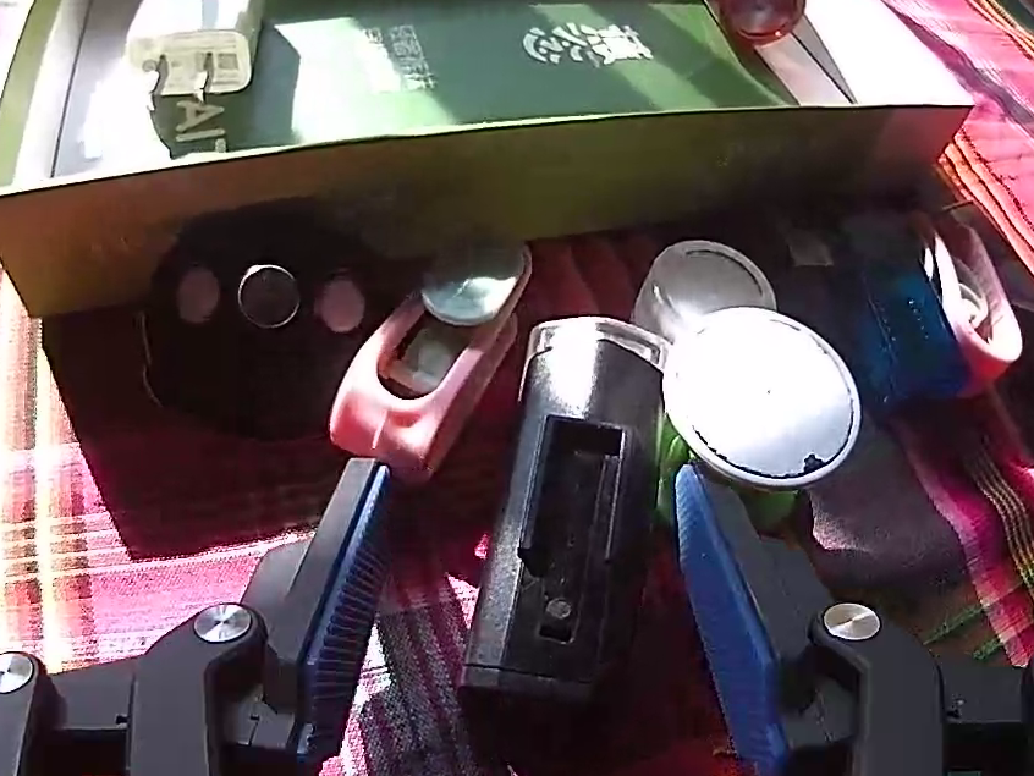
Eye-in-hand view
Flicking between left and right images of a stereo camera here, which would appear to jump more: the white charger or the black block located at (570, 505)?
The black block

If this image were projected onto a see-through screen, is the white charger on the left or right for viewers on the projector's side?
Left

If the left half of the photo were blacked out, could you still see the white charger?
No

If the items were listed from top to bottom as they appear in the image, would the white charger come before the black block located at (570, 505)?
Yes

Would a student be correct in claiming the camera is closer to the white charger than to the black block located at (570, 505)?
No

